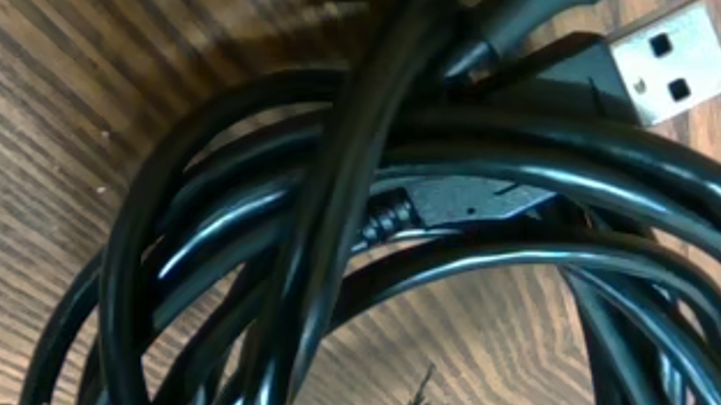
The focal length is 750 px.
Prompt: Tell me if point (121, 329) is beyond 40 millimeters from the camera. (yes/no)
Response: yes

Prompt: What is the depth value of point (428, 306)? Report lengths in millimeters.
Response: 158 millimeters

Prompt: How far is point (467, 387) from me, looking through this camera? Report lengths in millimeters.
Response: 192 millimeters

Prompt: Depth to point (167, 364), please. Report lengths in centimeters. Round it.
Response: 13 centimeters

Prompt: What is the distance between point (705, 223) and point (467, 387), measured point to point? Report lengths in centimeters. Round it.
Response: 10 centimeters

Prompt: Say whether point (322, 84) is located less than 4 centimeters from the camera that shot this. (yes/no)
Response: no

